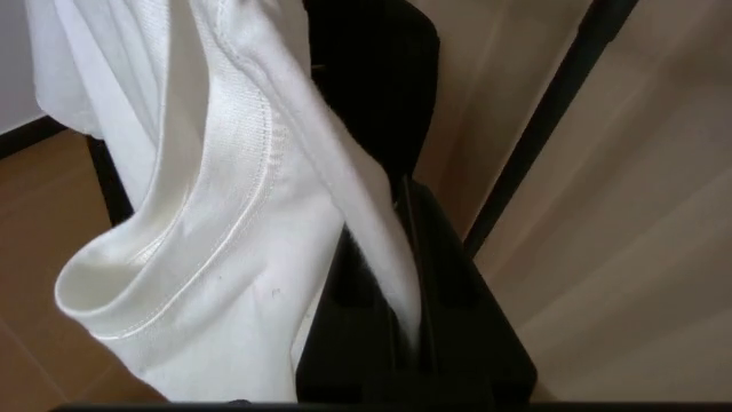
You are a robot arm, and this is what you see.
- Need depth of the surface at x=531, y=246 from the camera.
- 727 millimetres
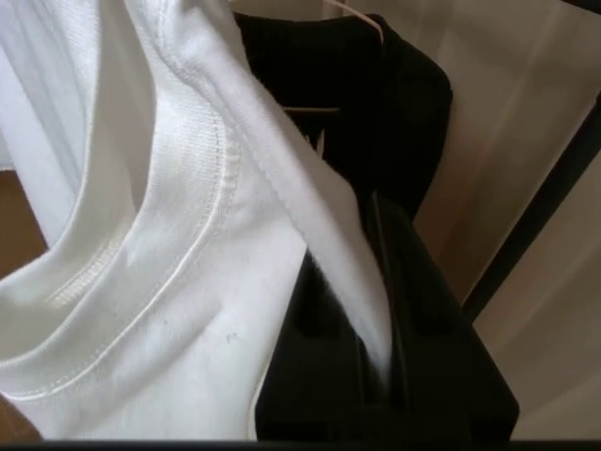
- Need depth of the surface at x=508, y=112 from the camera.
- 546 millimetres
